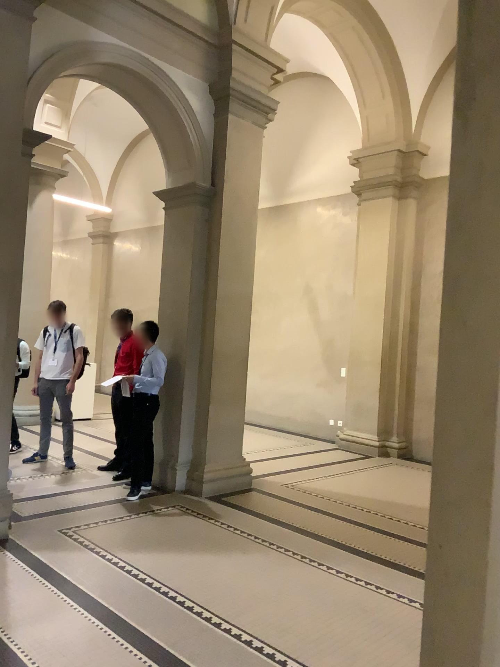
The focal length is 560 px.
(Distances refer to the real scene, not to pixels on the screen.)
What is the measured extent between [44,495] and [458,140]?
15.8ft

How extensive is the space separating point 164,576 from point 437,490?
288cm

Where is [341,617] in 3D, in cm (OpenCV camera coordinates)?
(53, 169, 324)

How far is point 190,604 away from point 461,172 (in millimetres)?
2952

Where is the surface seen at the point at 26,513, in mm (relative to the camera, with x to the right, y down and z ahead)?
(-1828, 1533, 4570)

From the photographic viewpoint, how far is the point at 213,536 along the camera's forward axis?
4.42 m

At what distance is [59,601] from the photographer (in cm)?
321

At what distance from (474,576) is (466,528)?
90 millimetres

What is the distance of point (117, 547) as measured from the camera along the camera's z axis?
4.03m

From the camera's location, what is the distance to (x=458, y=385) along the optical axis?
1196mm

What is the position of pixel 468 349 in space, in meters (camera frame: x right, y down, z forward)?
(0.47, 0.05, 1.18)

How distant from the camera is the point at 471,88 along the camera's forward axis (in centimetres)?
123

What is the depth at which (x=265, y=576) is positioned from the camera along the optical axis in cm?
376

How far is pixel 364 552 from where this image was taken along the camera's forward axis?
13.9 feet

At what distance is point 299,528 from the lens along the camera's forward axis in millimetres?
4727

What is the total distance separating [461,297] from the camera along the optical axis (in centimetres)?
121
